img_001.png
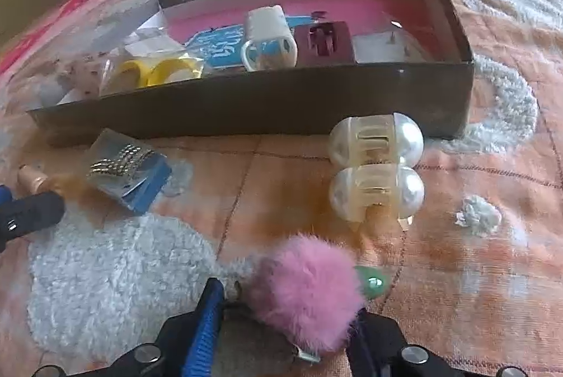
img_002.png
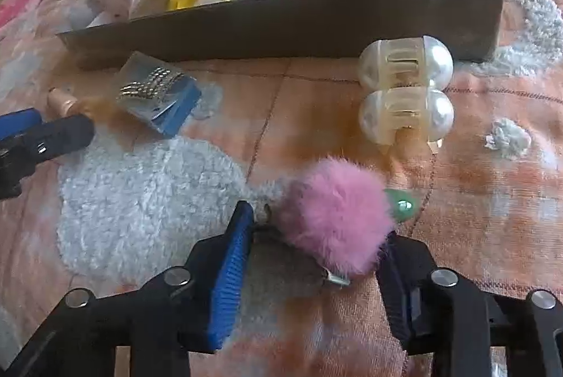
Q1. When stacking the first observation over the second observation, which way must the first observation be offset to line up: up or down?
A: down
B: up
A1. B

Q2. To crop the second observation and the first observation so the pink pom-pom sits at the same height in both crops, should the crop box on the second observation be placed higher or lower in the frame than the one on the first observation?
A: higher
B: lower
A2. A

